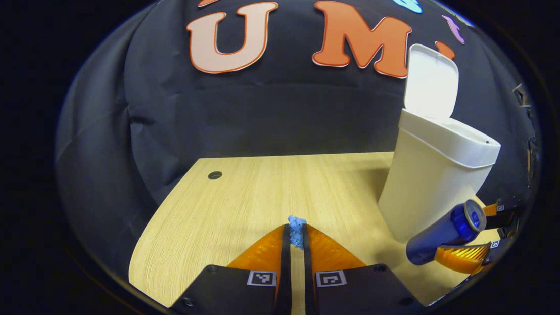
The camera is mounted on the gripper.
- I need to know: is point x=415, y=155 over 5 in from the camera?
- yes
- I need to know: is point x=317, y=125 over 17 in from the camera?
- yes
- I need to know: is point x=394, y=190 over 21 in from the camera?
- no
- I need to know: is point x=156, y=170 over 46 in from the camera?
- no
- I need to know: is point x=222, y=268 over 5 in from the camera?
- no
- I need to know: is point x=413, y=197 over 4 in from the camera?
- yes
